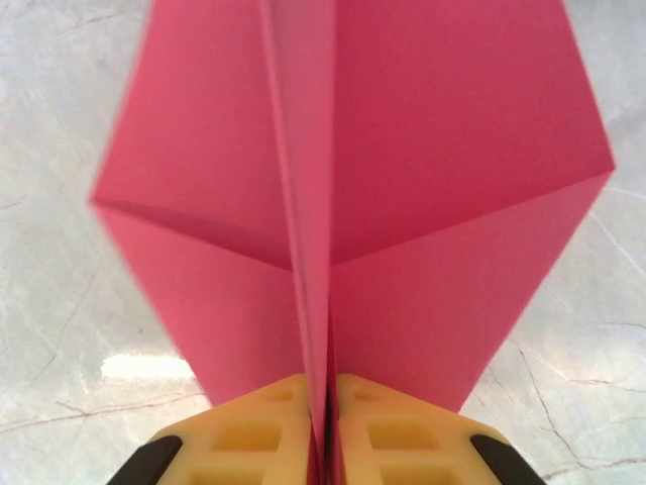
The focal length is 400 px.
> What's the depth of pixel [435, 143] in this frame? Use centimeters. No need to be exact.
Approx. 8 centimeters
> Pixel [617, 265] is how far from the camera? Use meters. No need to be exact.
Approx. 0.10 meters
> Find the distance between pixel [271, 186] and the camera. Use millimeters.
Approx. 85 millimeters
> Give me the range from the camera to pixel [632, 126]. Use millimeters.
Approx. 89 millimeters
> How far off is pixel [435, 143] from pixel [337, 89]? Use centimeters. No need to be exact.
Approx. 2 centimeters
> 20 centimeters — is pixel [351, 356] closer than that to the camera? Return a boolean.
True
